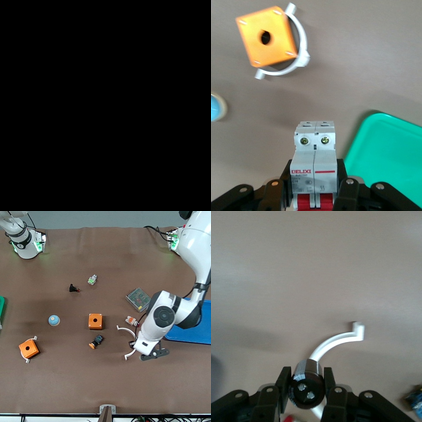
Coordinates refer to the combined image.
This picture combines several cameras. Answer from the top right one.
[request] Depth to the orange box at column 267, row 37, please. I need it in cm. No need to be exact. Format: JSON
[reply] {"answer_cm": 28}
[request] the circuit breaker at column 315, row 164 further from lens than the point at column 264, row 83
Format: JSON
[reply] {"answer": false}
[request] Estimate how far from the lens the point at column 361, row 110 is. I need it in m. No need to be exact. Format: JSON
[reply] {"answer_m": 0.35}
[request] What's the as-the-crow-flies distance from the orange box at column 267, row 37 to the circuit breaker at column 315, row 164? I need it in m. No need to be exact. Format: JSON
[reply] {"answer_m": 0.23}
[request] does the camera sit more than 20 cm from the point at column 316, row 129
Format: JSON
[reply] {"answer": false}
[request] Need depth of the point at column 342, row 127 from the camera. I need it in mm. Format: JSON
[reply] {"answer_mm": 365}
